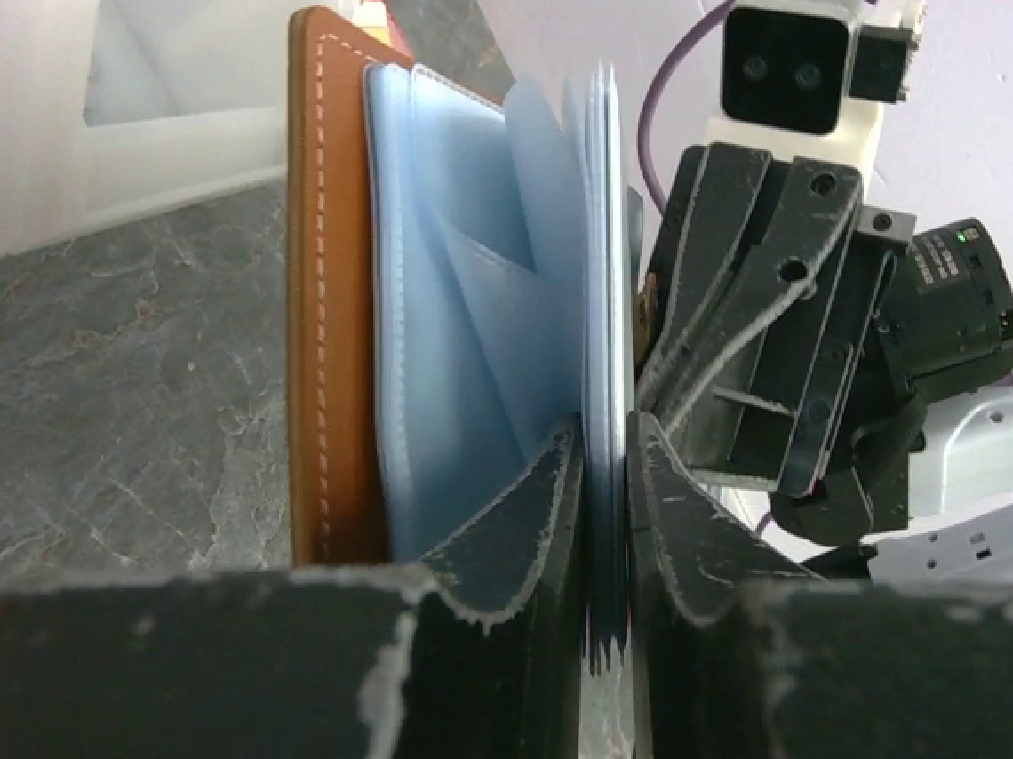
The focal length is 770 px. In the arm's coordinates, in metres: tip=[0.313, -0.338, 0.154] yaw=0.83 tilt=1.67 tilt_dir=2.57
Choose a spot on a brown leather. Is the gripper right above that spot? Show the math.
Brown leather: at (340, 527)
Spot straight below the gripper: (115, 630)
Offset right in the image ≈ -0.031 m, after correcting for the viewing angle (in raw pixels, the point is right of the landing spot)
Offset up in the image ≈ -0.033 m, after correcting for the viewing angle (in raw pixels, the point is above the landing spot)
Image right, in the arm's axes = (cos(yaw), sin(yaw)) = (cos(0.83), sin(0.83)) = (0.675, 0.738)
Image up, in the arm's axes = (-sin(yaw), cos(yaw)) = (-0.738, 0.675)
Move = offset right * image right + offset up * image up = -0.031 * (0.675, 0.738) + (-0.033) * (-0.738, 0.675) = (0.003, -0.045) m
Goal = tip + move = (0.313, -0.338) + (0.003, -0.045) = (0.316, -0.383) m
Distance to move = sqrt(0.003^2 + (-0.045)^2) = 0.045 m
Lined up (within 0.02 m)? 0.045 >= 0.02, so no
